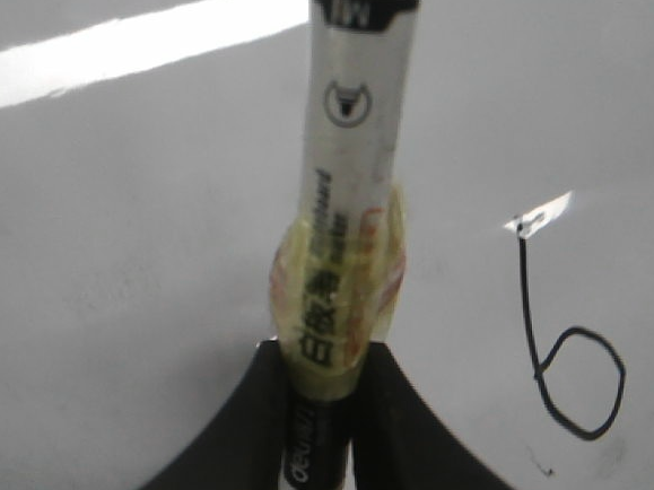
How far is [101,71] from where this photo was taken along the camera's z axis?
0.537ft

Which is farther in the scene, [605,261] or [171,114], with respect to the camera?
[605,261]

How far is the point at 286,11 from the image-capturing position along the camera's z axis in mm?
186

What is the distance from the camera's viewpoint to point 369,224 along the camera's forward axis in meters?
0.086

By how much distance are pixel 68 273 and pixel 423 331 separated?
115 millimetres

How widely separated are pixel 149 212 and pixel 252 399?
95 millimetres

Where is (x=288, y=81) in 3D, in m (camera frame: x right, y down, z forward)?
(-0.013, -0.055, 0.184)

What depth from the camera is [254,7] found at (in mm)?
182

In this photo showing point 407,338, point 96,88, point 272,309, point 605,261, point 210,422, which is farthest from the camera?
point 605,261

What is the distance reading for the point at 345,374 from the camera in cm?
10.3

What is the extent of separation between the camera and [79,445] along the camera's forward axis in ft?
0.518

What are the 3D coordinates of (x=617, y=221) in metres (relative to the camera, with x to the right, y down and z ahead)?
(0.120, -0.010, 0.232)

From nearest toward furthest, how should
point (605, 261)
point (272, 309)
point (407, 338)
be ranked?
point (272, 309), point (407, 338), point (605, 261)

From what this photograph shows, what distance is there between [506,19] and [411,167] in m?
0.077

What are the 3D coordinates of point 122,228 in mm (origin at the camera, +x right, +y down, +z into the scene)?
(-60, -5, 164)

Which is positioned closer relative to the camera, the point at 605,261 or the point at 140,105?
the point at 140,105

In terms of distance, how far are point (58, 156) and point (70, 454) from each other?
8.3 cm

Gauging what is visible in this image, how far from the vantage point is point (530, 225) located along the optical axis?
216 mm

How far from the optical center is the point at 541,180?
219mm

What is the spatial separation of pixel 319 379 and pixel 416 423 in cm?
2.4

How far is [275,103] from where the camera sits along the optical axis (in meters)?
0.182

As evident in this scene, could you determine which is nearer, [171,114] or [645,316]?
[171,114]

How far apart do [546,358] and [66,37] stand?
196mm
